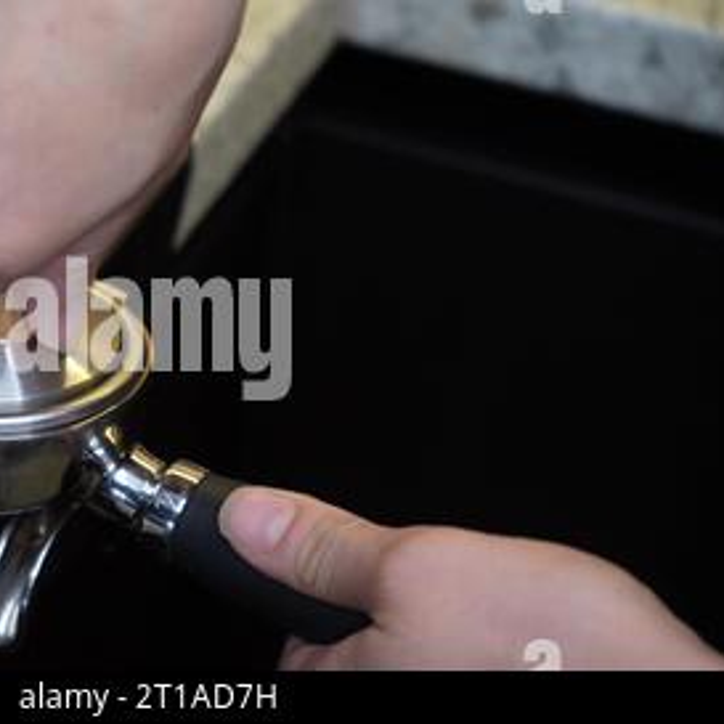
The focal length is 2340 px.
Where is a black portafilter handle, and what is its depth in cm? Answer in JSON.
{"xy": [245, 579], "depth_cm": 60.3}
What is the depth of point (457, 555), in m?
0.565
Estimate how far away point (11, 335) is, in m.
0.598
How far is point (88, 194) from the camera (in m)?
0.529
